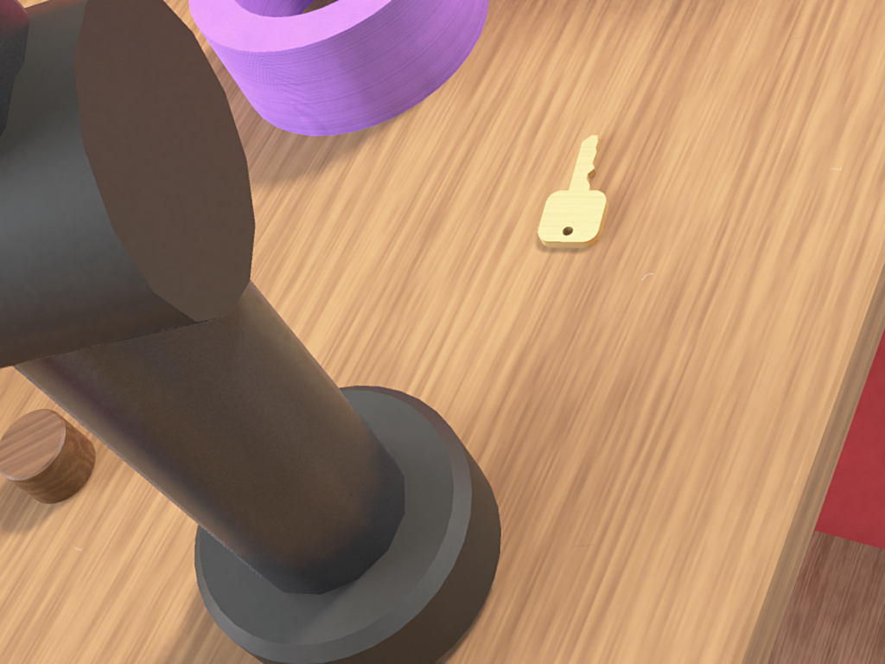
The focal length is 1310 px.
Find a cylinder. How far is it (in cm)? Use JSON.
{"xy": [46, 456], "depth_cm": 45.0}
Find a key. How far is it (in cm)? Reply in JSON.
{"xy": [576, 207], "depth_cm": 45.0}
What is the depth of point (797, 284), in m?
0.407
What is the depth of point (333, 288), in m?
0.474
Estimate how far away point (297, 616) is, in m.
0.364
